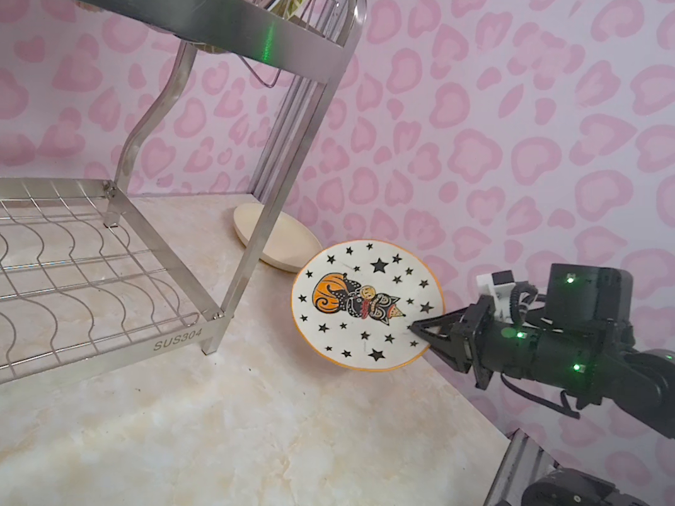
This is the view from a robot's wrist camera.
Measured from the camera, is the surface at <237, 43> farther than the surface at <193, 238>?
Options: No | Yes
No
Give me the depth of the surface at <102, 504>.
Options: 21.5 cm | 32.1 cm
32.1 cm
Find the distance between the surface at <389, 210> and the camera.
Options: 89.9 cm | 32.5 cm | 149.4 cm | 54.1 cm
89.9 cm
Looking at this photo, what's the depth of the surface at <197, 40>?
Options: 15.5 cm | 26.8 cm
26.8 cm
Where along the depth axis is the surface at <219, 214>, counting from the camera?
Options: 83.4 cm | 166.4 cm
83.4 cm
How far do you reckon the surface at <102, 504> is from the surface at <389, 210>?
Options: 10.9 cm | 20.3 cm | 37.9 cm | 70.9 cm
70.9 cm
